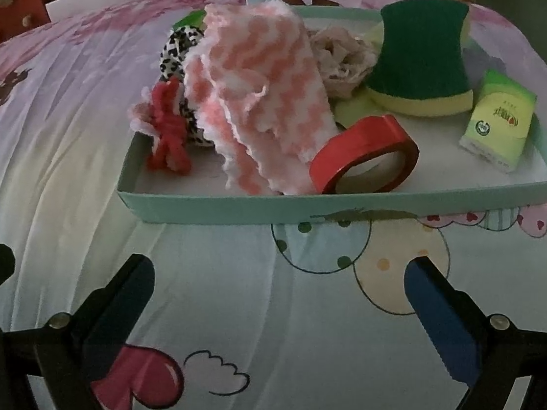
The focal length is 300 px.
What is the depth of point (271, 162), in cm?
16.1
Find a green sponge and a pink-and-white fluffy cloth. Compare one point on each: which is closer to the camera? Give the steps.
Green sponge: pixel (419, 76), depth: about 18.0 cm
Pink-and-white fluffy cloth: pixel (253, 84), depth: about 13.6 cm
Comparison: 13.6 < 18.0
Closer to the camera: pink-and-white fluffy cloth
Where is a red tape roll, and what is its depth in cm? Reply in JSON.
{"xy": [375, 135], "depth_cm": 13.0}
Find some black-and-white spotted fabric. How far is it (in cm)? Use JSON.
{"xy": [182, 38], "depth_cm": 19.8}
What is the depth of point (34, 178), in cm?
18.4
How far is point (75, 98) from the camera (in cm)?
24.6
